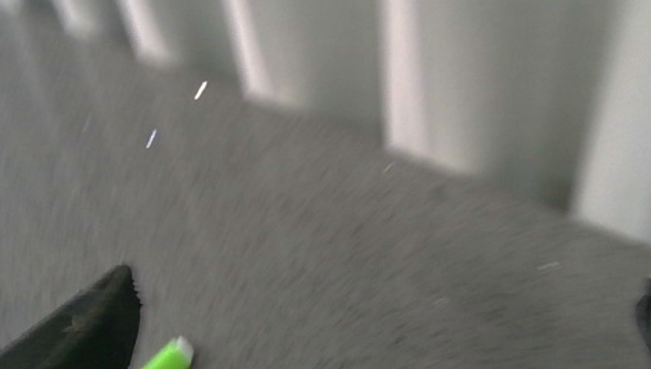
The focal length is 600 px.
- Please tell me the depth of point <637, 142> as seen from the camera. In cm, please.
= 32.6
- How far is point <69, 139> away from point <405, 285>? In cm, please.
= 35.0
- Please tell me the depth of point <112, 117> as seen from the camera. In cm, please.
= 56.8
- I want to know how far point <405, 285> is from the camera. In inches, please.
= 14.4
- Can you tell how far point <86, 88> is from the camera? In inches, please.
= 24.5
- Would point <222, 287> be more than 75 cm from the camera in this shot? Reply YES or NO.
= NO
